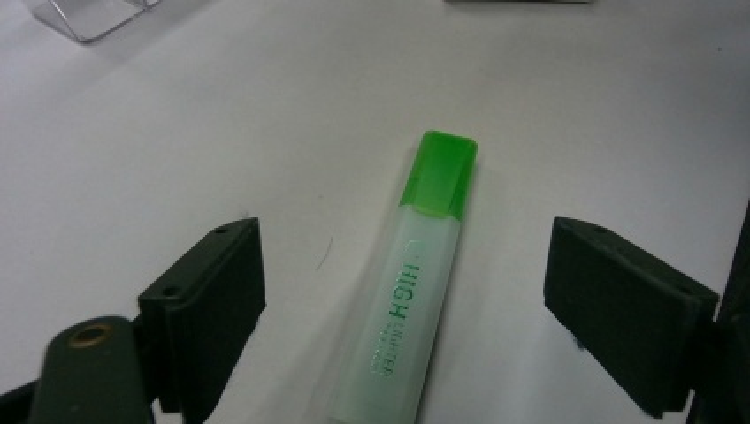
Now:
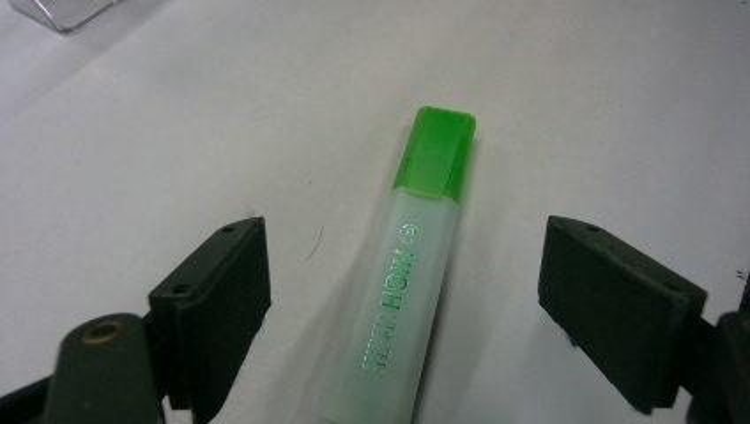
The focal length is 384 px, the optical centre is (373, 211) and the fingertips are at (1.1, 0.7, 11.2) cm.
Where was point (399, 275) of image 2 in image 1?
[405, 286]
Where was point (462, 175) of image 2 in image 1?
[464, 196]
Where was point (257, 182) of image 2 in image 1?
[268, 194]
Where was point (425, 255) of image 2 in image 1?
[429, 269]
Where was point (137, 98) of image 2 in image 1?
[153, 109]
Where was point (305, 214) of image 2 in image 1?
[314, 226]
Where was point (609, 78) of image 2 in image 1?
[600, 111]
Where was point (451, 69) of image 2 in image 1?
[455, 97]
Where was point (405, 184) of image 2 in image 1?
[412, 202]
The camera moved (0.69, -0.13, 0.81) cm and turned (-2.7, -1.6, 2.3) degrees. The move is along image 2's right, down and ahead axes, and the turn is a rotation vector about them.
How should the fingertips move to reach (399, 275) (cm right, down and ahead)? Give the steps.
In image 1: (405, 286)
Lens distortion: small
Without the rotation = (405, 286) rotated by (2.7, 1.6, -2.3) degrees = (418, 266)
Shift in x = 418 - 399 = 19 px
Pixels from centre = 418 - 373 = 45 px
Depth = (focal length * move right - pixels from centre * move ahead) / shift = (384 * 0.69 - 45 * 0.81) / 19 = (264.96 - 36.45) / 19 = 228.51 / 19 = 12.0 cm
Right of the camera = (x - centre x) * depth / focal length = (399 - 373) * 12.0 / 384 = 0.8 cm
Down from the camera = (y - centre y) * depth / focal length = (275 - 211) * 12.0 / 384 = 2.0 cm
Offset = (right, down, depth) - fingertips = (0.8, 2.0, 12.0) - (1.1, 0.7, 11.2) = (-0.3, 1.3, 0.8) cm
Would the fingertips close on that exact spot? maybe
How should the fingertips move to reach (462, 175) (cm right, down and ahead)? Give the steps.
In image 1: (464, 196)
Lens distortion: small
Without the rotation = (464, 196) rotated by (2.7, 1.6, -2.3) degrees = (475, 174)
Shift in x = 475 - 462 = 13 px
Pixels from centre = 475 - 373 = 102 px
Depth = (focal length * move right - pixels from centre * move ahead) / shift = (384 * 0.69 - 102 * 0.81) / 13 = (264.96 - 82.62) / 13 = 182.34 / 13 = 14.0 cm
Right of the camera = (x - centre x) * depth / focal length = (462 - 373) * 14.0 / 384 = 3.2 cm
Down from the camera = (y - centre y) * depth / focal length = (175 - 211) * 14.0 / 384 = -1.3 cm
Offset = (right, down, depth) - fingertips = (3.2, -1.3, 14.0) - (1.1, 0.7, 11.2) = (2.1, -2.0, 2.8) cm
Would the fingertips close on that exact spot? no
